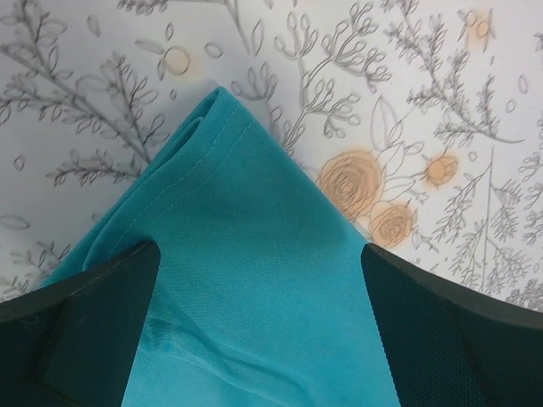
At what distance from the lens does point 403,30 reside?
0.480ft

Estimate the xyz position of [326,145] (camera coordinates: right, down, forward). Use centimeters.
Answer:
(2.5, -2.6, 15.7)

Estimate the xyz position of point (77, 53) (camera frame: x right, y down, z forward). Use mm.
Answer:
(-64, -49, 112)

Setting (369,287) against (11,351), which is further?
(369,287)

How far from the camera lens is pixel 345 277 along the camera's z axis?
188mm

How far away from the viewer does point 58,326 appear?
77 millimetres

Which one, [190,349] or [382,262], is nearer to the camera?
[382,262]

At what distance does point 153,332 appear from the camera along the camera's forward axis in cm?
15.9

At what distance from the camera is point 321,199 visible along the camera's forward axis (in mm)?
164

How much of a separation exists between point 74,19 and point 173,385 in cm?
17.0

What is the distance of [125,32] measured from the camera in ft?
0.375

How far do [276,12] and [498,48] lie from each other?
112 mm

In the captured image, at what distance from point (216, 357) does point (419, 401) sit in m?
0.112

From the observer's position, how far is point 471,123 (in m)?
0.180

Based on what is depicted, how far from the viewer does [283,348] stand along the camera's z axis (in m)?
0.195

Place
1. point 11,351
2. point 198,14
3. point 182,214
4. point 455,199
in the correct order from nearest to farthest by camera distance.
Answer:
point 11,351, point 198,14, point 182,214, point 455,199

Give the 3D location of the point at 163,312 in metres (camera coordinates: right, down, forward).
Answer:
(-0.050, 0.051, 0.159)

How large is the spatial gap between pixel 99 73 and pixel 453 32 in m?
0.147

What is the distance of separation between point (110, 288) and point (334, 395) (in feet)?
0.614

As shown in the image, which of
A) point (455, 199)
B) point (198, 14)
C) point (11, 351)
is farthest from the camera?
point (455, 199)

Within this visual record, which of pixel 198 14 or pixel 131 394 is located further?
pixel 131 394

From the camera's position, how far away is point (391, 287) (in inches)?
4.53

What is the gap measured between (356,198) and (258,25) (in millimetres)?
92
